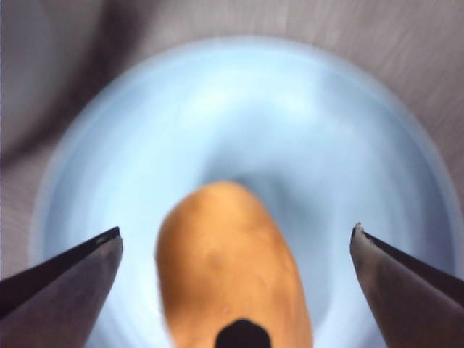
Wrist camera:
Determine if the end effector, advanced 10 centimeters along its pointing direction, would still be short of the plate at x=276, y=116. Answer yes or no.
No
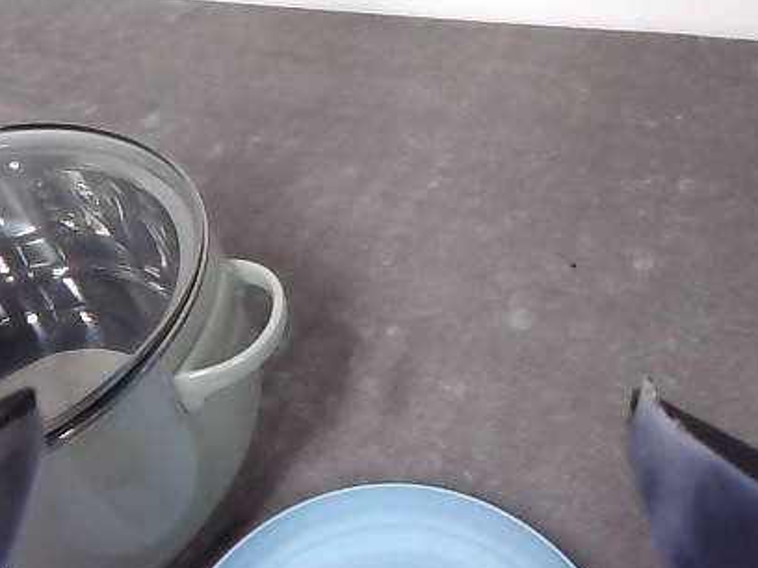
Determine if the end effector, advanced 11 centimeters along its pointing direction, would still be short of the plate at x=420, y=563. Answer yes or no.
Yes
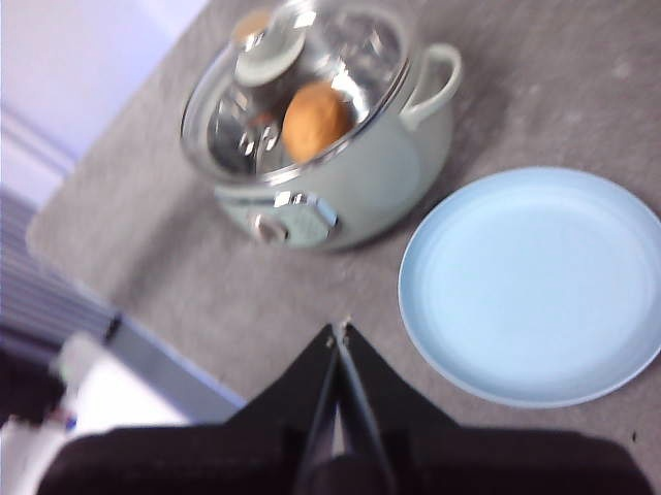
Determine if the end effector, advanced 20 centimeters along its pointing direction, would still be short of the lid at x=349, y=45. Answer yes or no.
Yes
